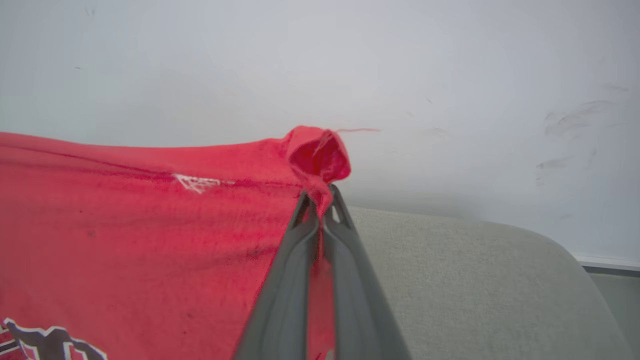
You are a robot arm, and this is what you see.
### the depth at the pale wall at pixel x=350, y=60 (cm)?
35.5 cm

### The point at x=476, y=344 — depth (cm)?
25.4 cm

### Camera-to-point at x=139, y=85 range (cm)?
42.5 cm

